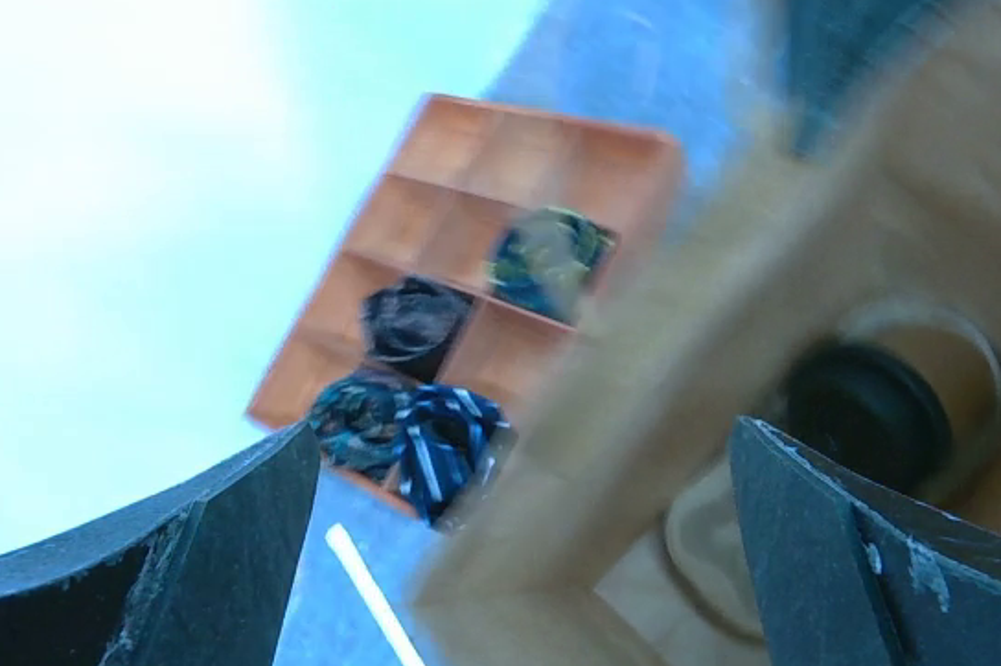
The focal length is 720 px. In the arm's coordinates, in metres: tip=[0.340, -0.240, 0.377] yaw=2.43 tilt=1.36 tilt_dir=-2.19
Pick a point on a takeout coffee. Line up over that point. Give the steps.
Takeout coffee: at (871, 414)
Going straight down, the gripper lands at: (778, 613)
Gap right in the picture ≈ 0.073 m
Gap up in the picture ≈ 0.080 m
Picture right, in the arm's axes = (cos(yaw), sin(yaw)) = (cos(2.43), sin(2.43)) = (-0.757, 0.653)
Picture up, in the arm's axes = (-sin(yaw), cos(yaw)) = (-0.653, -0.757)
Move = gap right × picture right + gap up × picture up = 0.073 × (-0.757, 0.653) + 0.080 × (-0.653, -0.757) = (-0.108, -0.013) m
Goal = tip + move = (0.340, -0.240) + (-0.108, -0.013) = (0.232, -0.253) m
Distance to move = √((-0.108)² + (-0.013)²) = 0.109 m
Lined up already (within 0.02 m)? 0.109 ≥ 0.02, so no
